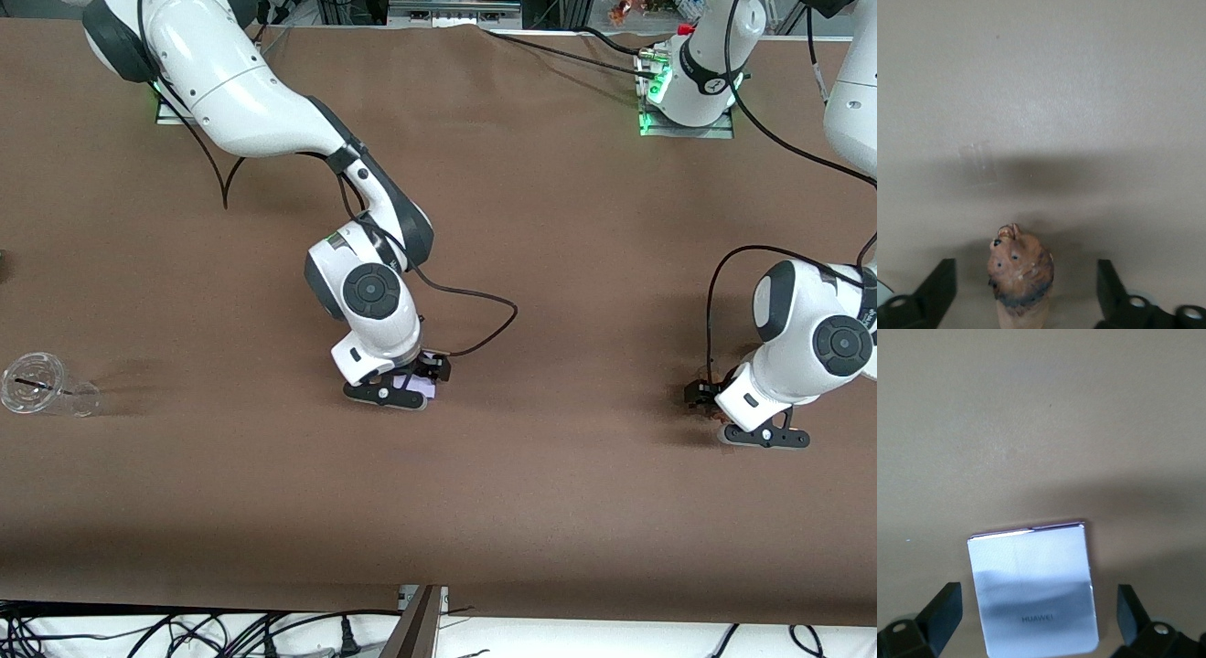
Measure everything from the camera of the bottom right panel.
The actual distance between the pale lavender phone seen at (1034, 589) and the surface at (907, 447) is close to 4.8 in.
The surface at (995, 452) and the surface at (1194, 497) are 5.0 in apart.
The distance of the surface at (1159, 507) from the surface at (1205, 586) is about 2.3 in.
